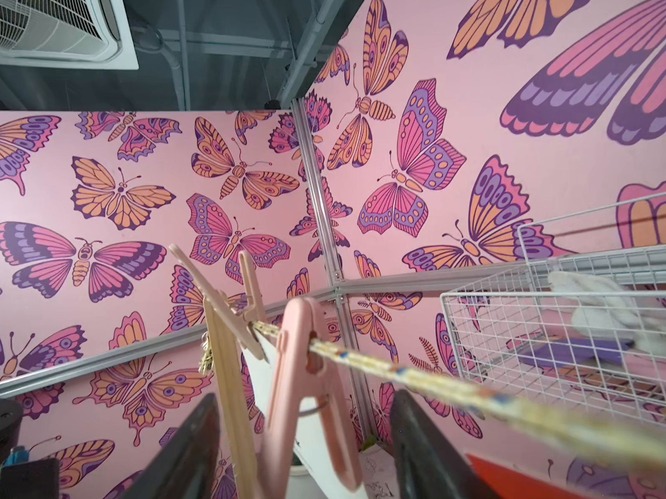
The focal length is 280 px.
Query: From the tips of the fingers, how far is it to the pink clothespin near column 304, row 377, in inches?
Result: around 0.7 inches
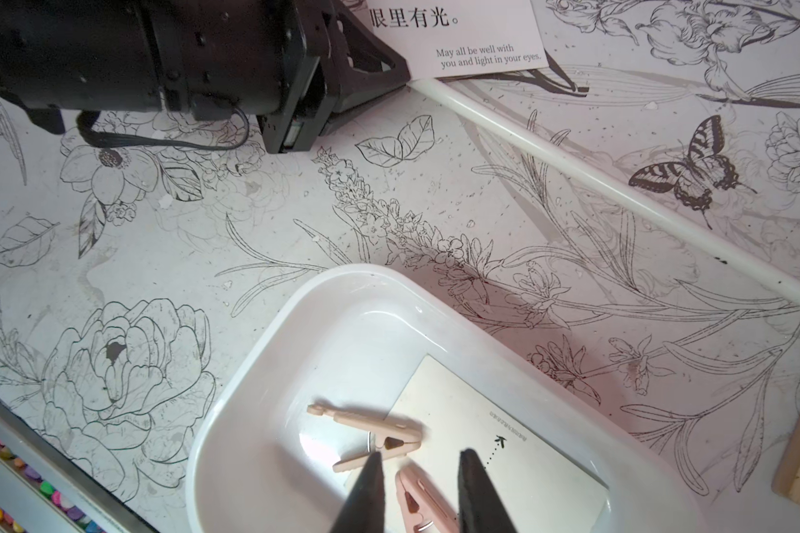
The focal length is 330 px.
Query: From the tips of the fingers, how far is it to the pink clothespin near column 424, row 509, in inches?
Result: around 5.3 inches
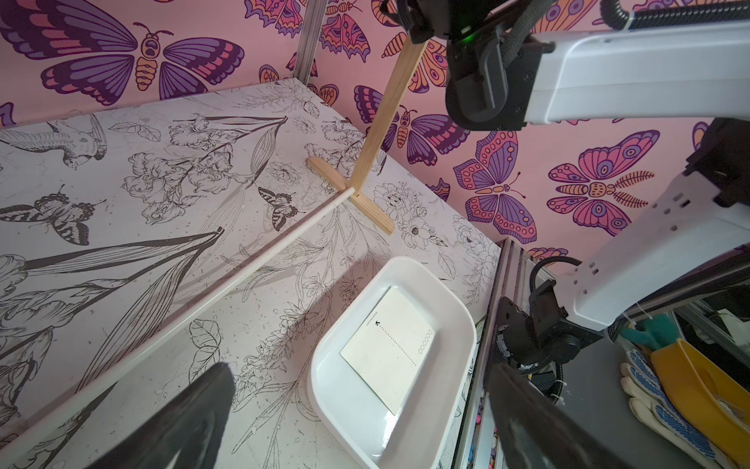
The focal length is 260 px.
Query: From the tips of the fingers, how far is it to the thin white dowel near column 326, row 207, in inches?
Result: around 15.3 inches
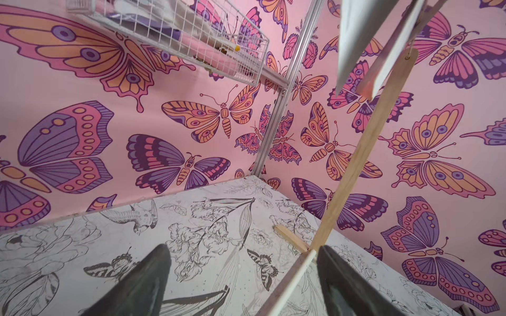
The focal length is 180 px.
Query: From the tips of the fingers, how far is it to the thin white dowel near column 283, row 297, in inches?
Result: around 11.6 inches
